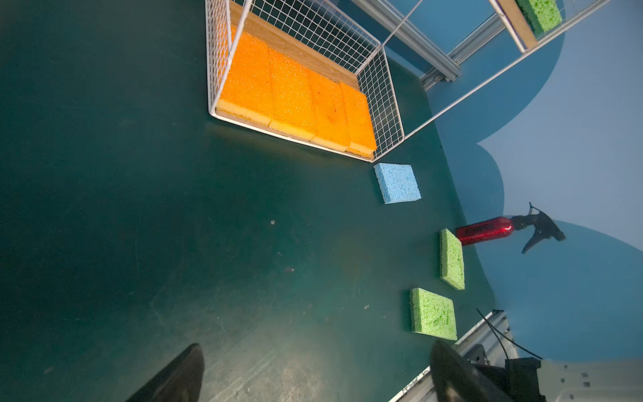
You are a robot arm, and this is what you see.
What is the remaining forward travel for the fingers to reach the blue sponge @ (396,178)? Answer in cm.

Approx. 39.2 cm.

What's the lateral misalignment of the blue sponge @ (396,178) relative to the jaws? Answer in cm.

Right: 17.0 cm.

What distance separates the orange sponge @ (293,119) from the camera? Answer in cm.

Approx. 31.2 cm.

The orange sponge @ (293,119) - right of the hand or not? Write 1 for yes and 0 for no.

0

